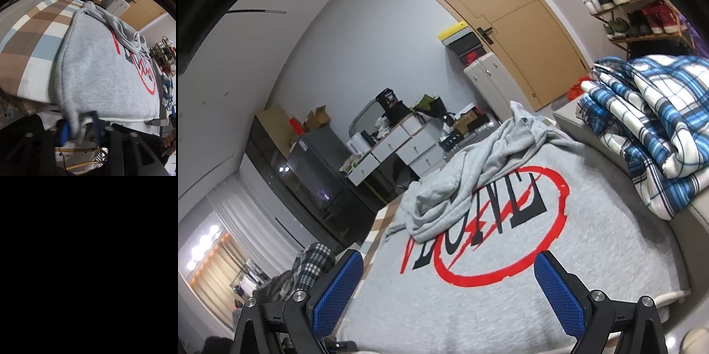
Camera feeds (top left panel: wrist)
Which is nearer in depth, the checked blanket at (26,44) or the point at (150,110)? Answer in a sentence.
In this photo, of the checked blanket at (26,44) and the point at (150,110), the one closer to the camera is the checked blanket at (26,44).

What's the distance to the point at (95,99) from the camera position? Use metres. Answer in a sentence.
Relative to the camera, the point at (95,99) sits at a depth of 0.133 m.

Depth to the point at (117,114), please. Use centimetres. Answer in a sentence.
The point at (117,114) appears at a camera distance of 15.5 cm.

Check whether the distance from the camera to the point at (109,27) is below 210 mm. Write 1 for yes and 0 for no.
0

